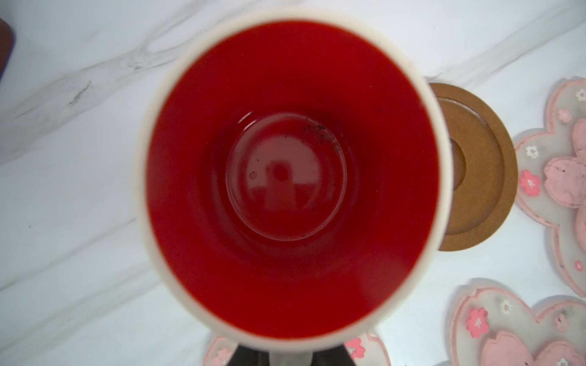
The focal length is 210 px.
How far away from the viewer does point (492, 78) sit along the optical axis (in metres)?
0.162

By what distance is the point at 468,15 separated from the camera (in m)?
0.167

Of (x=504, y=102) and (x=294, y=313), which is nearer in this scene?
(x=294, y=313)

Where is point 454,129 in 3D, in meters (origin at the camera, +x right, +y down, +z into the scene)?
(0.118, -0.032, 0.147)

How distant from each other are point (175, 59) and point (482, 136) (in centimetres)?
22.9

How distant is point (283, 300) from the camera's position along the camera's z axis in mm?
73

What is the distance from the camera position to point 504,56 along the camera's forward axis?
165 millimetres

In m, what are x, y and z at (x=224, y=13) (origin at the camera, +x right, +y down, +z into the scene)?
(-0.050, -0.118, 0.158)

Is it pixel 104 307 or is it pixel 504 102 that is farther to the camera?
pixel 504 102

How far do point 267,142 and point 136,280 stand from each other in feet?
0.397

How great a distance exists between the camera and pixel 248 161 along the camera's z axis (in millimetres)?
135

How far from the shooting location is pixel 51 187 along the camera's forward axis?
0.139 m

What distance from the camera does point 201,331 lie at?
13.3 cm

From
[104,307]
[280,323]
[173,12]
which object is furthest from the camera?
[173,12]

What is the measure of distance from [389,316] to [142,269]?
168 mm

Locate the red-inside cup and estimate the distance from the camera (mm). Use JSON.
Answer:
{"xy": [291, 177], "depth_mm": 137}

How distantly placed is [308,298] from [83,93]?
19.6 centimetres

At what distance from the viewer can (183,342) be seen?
5.19 inches
